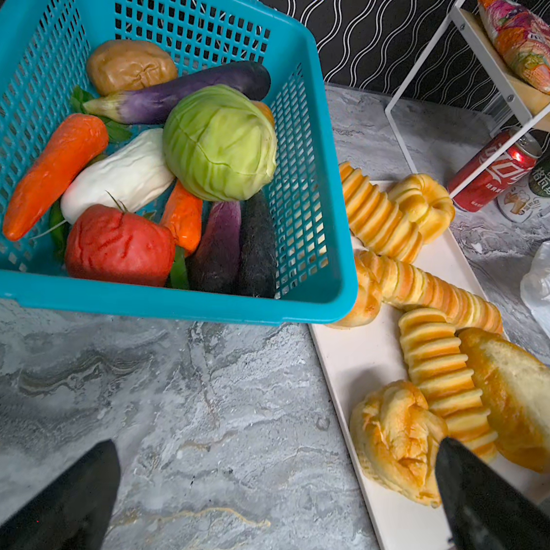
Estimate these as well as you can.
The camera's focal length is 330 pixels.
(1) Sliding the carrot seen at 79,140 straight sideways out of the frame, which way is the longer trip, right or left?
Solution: right
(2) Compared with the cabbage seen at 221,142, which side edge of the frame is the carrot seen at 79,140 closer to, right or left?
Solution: left
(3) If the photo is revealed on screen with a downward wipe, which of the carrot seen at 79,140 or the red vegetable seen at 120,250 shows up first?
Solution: the carrot
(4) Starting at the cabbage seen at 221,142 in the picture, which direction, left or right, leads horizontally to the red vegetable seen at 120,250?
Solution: left
